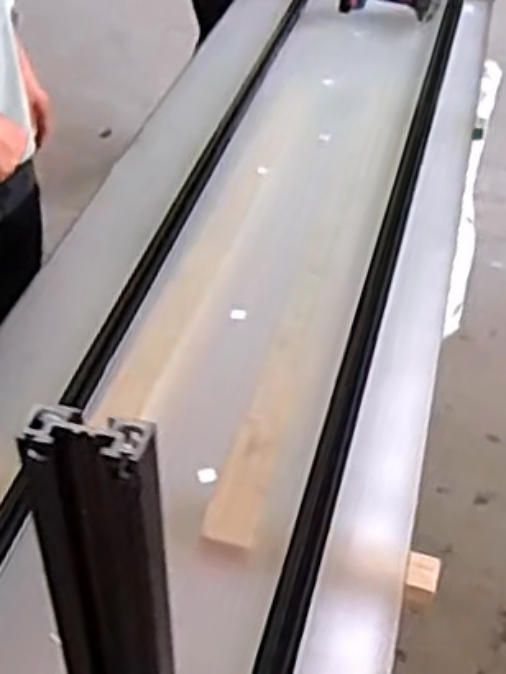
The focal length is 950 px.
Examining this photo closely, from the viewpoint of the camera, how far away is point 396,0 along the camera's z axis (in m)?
2.29

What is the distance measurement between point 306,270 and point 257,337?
16.7 cm

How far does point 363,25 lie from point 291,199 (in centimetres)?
80.3

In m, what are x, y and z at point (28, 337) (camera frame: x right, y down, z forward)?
(-0.314, 0.001, 1.311)

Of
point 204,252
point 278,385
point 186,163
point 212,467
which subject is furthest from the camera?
point 186,163

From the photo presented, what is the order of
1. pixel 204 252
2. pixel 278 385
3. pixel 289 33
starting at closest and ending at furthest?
pixel 278 385
pixel 204 252
pixel 289 33

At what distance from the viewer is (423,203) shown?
1.54 metres

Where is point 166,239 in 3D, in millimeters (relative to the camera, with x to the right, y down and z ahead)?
(-133, -149, 1465)

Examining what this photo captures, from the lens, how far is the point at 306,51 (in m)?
2.07

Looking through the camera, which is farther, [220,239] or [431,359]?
[220,239]

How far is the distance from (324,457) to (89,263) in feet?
1.69

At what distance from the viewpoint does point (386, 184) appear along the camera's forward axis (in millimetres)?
1582

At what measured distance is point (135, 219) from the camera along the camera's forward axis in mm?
1495

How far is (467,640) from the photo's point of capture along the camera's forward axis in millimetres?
1920

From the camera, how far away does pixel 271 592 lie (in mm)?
939

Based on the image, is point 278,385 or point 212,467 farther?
point 278,385

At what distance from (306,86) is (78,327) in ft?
2.69

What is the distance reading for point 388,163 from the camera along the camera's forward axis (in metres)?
1.64

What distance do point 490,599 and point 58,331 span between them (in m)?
1.18

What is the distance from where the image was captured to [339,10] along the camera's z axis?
226.9cm

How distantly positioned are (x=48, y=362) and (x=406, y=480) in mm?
527

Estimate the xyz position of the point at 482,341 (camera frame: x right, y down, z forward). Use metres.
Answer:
(0.657, 0.015, 2.809)

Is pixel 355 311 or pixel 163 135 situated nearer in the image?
pixel 355 311
